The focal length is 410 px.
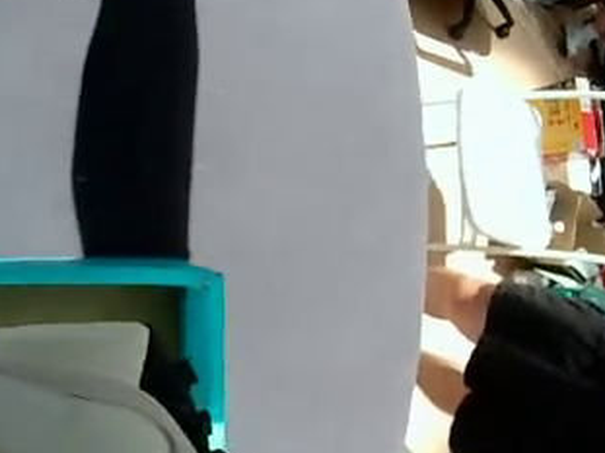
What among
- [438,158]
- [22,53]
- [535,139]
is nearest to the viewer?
[22,53]

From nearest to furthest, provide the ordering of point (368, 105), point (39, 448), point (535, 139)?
point (39, 448), point (368, 105), point (535, 139)

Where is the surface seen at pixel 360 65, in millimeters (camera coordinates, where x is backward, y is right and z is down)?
(-399, 65, -166)

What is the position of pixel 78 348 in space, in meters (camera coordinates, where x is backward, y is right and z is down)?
(-0.092, -0.058, 0.031)

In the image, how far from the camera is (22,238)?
10.95 inches

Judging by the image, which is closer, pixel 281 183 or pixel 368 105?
pixel 281 183

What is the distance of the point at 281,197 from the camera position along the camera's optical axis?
0.360 metres

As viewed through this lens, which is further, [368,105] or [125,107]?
[368,105]

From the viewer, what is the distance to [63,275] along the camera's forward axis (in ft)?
0.565

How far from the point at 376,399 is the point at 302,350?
10.3 cm

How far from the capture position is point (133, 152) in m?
0.316

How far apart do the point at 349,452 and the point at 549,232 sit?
896 millimetres

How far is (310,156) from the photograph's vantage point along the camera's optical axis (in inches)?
14.63

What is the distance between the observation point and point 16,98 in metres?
0.280

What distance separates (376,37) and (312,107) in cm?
12.4

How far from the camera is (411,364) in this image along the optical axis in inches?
15.98

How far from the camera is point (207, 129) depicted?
339 mm

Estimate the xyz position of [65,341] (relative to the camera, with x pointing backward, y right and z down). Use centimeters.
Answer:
(-9.2, -6.2, 2.9)

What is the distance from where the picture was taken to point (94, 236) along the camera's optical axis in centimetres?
30.1

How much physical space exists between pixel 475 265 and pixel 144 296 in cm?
129.7

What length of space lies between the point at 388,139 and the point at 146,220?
24.4 centimetres

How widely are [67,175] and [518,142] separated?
3.271ft

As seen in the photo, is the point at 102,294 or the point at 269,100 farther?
the point at 269,100
